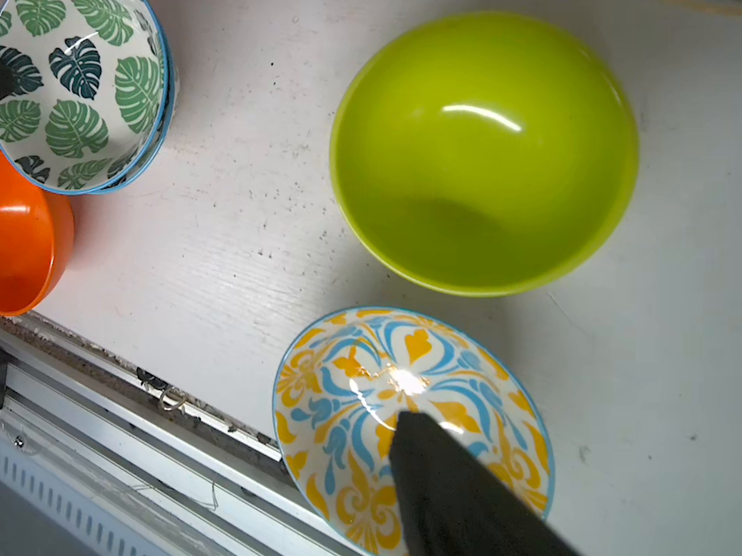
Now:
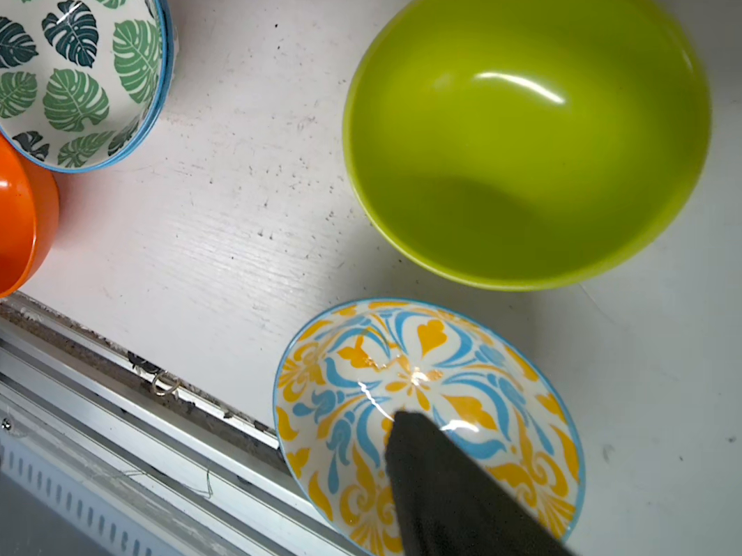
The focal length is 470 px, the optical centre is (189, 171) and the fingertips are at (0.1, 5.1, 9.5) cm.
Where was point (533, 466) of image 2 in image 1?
[511, 462]
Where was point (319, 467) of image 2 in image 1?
[316, 469]
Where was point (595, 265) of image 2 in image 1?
[551, 272]
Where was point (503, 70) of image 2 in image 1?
[469, 103]
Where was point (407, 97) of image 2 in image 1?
[387, 126]
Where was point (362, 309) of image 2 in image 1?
[351, 317]
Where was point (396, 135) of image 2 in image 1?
[378, 160]
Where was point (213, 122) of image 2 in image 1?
[216, 151]
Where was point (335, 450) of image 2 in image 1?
[331, 454]
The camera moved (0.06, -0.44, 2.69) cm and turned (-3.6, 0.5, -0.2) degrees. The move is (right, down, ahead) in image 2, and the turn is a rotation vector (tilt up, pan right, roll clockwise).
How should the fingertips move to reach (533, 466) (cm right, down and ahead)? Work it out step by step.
Same point in image 1: (511, 462)
Lens distortion: small
With the camera's turn undone = (511, 462) rotated by (3.6, -0.5, 0.2) degrees = (493, 422)
Parallax in y = 422 - 466 = -44 px
Pixels from centre = 422 - 171 = 251 px
Depth = (focal length × move down - pixels from centre × move ahead) / parallax = (470 × (-0.44) - 251 × 2.69) / (-44) = (-206.8 - 675.19) / (-44) = -881.99 / (-44) = 20.0 cm
Right of the camera ≈ 14.6 cm
Down from the camera ≈ 11.7 cm
From the fingertips = (right, down, depth) - fingertips = (14.6, 11.7, 20.0) - (0.1, 5.1, 9.5) = (14.5, 6.6, 10.5) cm
Between the fingers? no
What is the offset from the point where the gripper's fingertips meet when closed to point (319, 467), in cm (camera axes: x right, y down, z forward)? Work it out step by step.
Same point in image 1: (316, 469)
Lens distortion: small
With the camera's turn undone = (316, 469) rotated by (3.6, -0.5, 0.2) degrees = (306, 429)
Parallax in y = 429 - 467 = -38 px
Pixels from centre = 429 - 171 = 258 px
Depth = (focal length × move down - pixels from centre × move ahead) / parallax = (470 × (-0.44) - 258 × 2.69) / (-38) = (-206.8 - 694.02) / (-38) = -900.82 / (-38) = 23.7 cm
Right of the camera ≈ 6.5 cm
Down from the camera ≈ 13.9 cm
From the fingertips = (right, down, depth) - fingertips = (6.5, 13.9, 23.7) - (0.1, 5.1, 9.5) = (6.4, 8.8, 14.2) cm
Between the fingers? no
